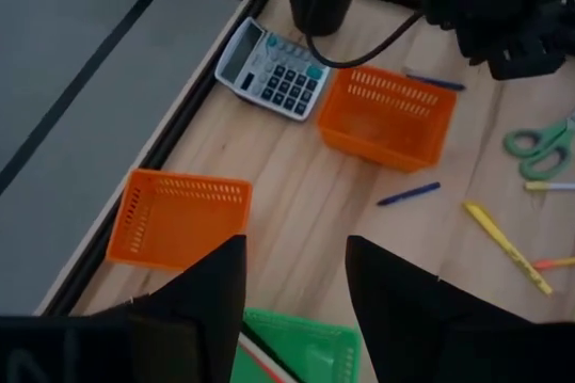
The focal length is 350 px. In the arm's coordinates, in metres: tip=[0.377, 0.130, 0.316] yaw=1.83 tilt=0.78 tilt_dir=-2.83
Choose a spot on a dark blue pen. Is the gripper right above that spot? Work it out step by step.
Dark blue pen: at (433, 186)
Going straight down, the gripper lands at: (298, 321)
Offset right in the image ≈ 0.183 m
Offset up in the image ≈ 0.168 m
Image right, in the arm's axes = (cos(yaw), sin(yaw)) = (cos(1.83), sin(1.83)) = (-0.256, 0.967)
Image up, in the arm's axes = (-sin(yaw), cos(yaw)) = (-0.967, -0.256)
Move = offset right × image right + offset up × image up = 0.183 × (-0.256, 0.967) + 0.168 × (-0.967, -0.256) = (-0.209, 0.134) m
Target = tip + move = (0.377, 0.130) + (-0.209, 0.134) = (0.168, 0.264) m
Length of the move = √((-0.209)² + 0.134²) = 0.248 m
Lined up (within 0.02 m)? 0.248 ≥ 0.02, so no
